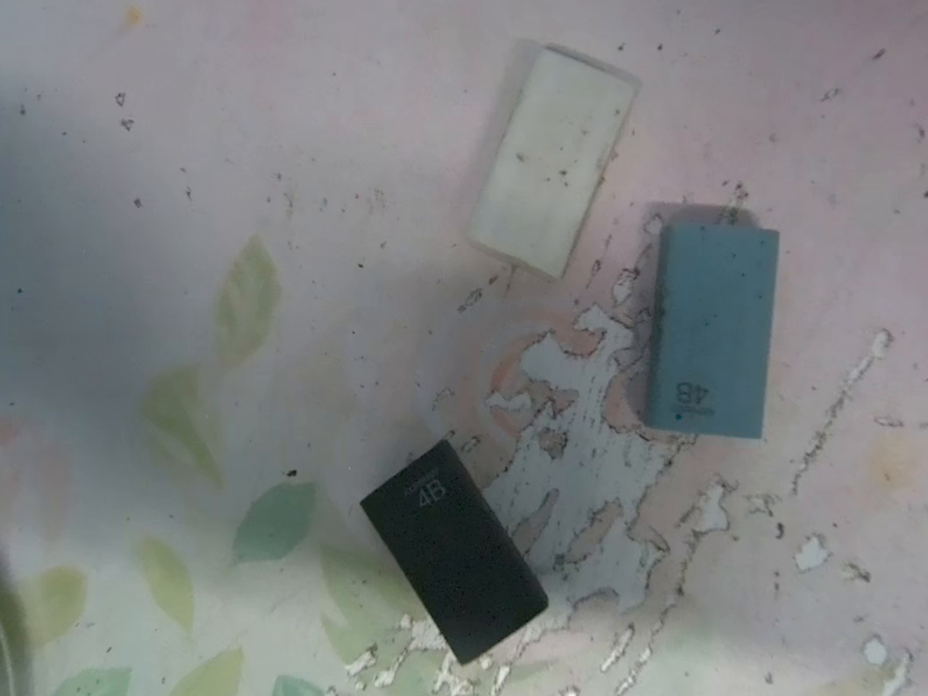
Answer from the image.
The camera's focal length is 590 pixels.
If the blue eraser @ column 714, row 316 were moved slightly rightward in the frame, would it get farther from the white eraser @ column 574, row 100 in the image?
yes

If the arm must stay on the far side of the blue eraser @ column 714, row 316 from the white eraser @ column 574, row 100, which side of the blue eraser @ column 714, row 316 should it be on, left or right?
right

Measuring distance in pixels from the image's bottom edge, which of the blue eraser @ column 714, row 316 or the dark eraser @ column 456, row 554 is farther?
the blue eraser

